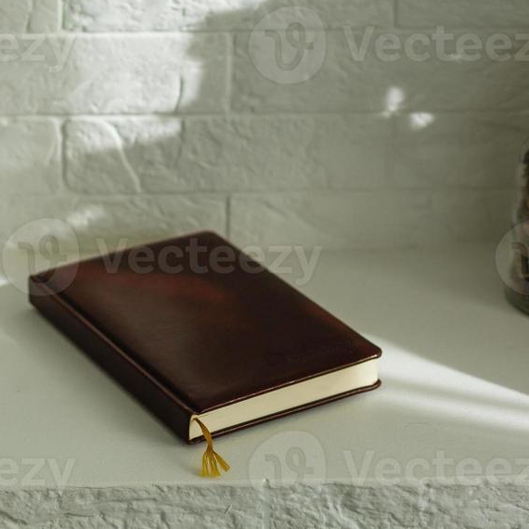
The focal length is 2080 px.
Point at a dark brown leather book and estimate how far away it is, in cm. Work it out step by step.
Location: (203, 333)
Edge pixels: (29, 284), (378, 382)
Apparent size = sqrt((378 - 29)**2 + (382 - 284)**2) = 362 px
True size ~ 21.0 cm
Depth = focal length * true size / apparent size = 2080 * 21.0 / 362 = 120.7 cm
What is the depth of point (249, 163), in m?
1.349
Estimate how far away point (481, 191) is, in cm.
136.4
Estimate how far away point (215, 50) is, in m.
1.321
